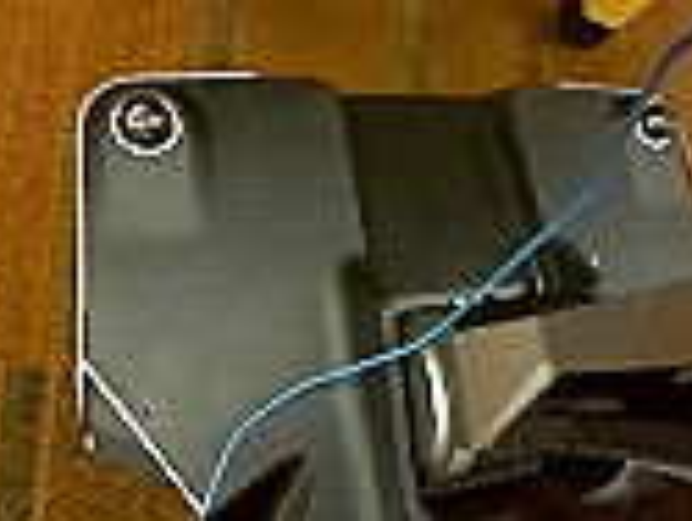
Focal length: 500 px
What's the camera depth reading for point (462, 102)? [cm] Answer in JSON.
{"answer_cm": 57.7}
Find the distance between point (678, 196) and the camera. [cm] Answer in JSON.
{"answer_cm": 55.1}
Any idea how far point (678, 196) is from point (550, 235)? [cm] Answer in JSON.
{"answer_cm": 18.6}
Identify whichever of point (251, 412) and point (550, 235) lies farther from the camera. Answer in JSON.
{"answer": "point (550, 235)"}
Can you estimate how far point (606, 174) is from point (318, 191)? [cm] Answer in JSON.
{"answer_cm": 31.4}
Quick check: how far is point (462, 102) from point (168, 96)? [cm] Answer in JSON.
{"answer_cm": 32.0}
